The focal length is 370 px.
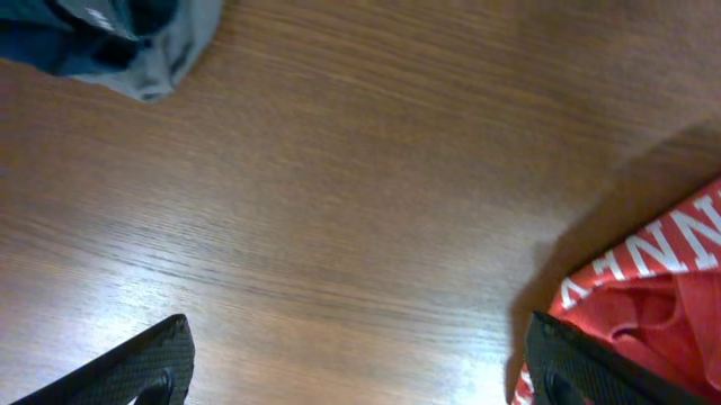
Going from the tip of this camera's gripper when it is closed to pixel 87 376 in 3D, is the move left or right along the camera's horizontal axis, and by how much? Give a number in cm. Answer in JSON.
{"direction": "left", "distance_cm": 4.7}

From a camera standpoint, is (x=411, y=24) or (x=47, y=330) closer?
(x=411, y=24)

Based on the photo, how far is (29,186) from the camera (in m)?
0.260

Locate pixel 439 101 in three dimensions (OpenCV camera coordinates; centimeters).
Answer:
(4.8, -6.3, 22.7)

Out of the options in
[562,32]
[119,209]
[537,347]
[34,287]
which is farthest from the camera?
[34,287]

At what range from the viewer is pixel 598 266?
0.237m

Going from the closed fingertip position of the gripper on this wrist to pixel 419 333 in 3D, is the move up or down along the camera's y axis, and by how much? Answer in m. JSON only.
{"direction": "down", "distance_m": 0.067}

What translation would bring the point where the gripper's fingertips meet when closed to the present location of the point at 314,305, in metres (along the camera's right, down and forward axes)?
(-0.035, 0.044, 0.184)

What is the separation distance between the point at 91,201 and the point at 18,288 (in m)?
0.109

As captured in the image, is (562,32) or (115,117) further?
(115,117)

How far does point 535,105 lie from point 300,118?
0.482ft

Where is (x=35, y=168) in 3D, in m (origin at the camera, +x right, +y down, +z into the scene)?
(-0.230, -0.025, 0.255)

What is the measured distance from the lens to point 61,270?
0.925 ft

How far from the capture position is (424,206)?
0.817ft

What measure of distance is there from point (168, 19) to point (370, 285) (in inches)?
7.99

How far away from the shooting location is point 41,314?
0.974ft

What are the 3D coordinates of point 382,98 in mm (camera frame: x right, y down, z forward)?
(13, -65, 228)

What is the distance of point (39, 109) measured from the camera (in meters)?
0.241

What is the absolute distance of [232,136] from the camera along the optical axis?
240 millimetres

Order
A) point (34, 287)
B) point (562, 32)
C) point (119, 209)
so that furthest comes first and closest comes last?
1. point (34, 287)
2. point (119, 209)
3. point (562, 32)

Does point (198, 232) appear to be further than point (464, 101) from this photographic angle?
Yes

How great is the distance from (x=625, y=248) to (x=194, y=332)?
0.320m

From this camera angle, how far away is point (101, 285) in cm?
28.4

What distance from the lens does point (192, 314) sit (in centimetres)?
28.8

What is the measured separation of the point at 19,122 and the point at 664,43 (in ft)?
1.344

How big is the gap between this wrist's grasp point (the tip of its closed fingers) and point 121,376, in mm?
52

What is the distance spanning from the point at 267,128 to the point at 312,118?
3.0cm
